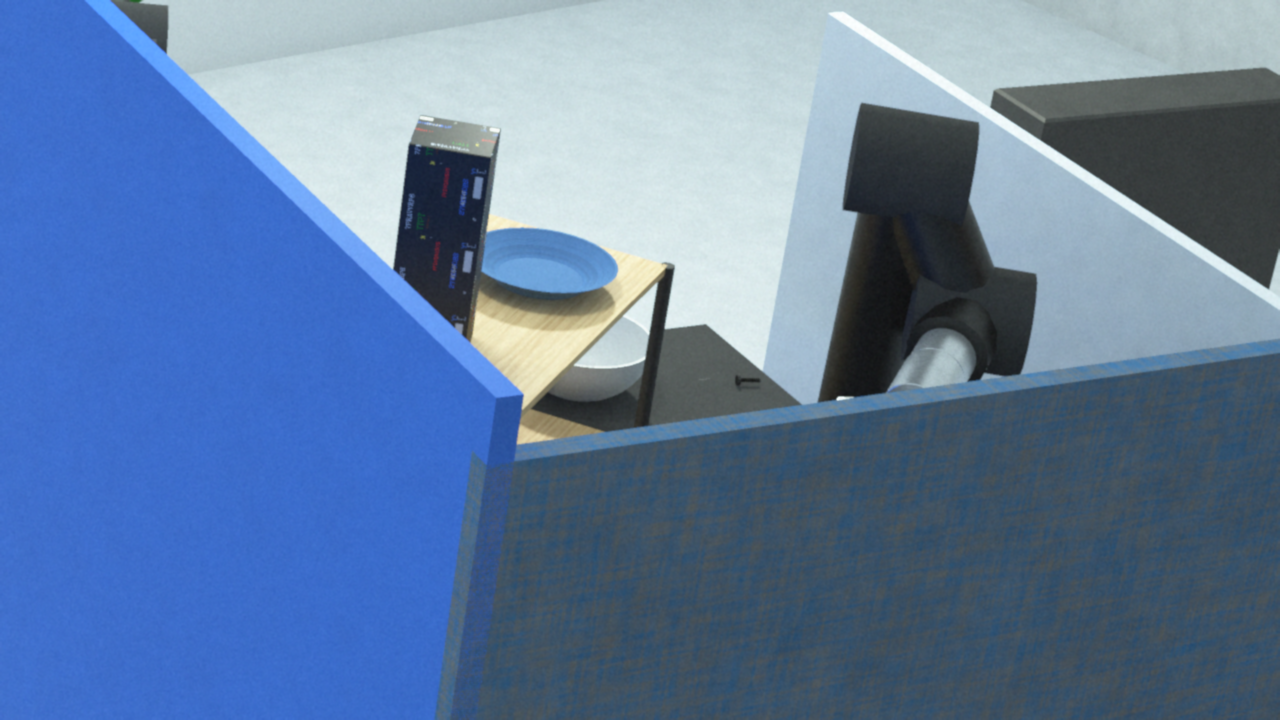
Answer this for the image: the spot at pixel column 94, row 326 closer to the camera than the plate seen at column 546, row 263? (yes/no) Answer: Yes.
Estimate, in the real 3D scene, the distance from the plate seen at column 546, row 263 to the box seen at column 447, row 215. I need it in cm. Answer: 31 cm.
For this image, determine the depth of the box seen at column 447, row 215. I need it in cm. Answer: 279 cm.
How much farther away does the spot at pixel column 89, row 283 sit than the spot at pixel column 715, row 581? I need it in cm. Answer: 41 cm.
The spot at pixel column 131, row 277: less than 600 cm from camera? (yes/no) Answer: Yes.
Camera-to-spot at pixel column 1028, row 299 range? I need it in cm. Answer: 272 cm.
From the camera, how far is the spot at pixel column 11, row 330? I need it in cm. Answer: 270 cm.
